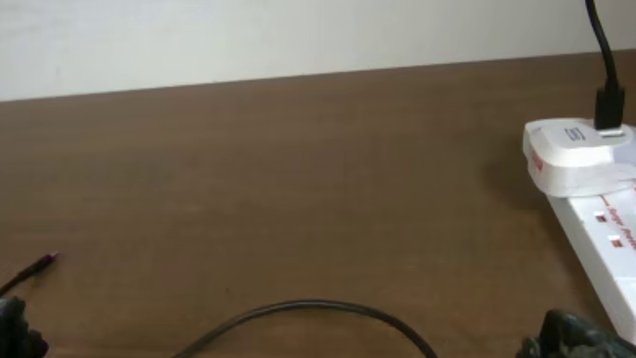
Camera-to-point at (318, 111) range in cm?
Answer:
54.5cm
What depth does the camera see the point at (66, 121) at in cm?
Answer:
58.6cm
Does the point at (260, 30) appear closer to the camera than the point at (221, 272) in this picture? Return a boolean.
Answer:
false
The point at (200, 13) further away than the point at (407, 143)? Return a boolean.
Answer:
true
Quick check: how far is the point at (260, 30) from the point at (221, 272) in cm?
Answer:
33.2cm
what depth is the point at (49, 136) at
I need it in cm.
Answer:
55.7cm
